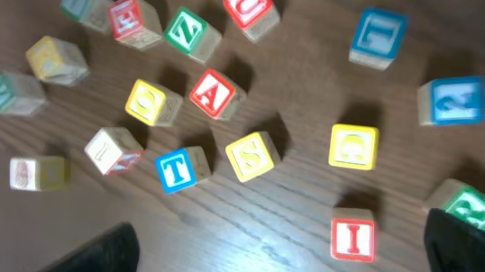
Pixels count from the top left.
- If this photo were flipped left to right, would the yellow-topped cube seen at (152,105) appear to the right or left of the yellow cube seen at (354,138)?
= right
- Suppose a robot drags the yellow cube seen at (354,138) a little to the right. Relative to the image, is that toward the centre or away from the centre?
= away from the centre
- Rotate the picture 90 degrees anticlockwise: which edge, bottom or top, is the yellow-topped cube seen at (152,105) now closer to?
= bottom
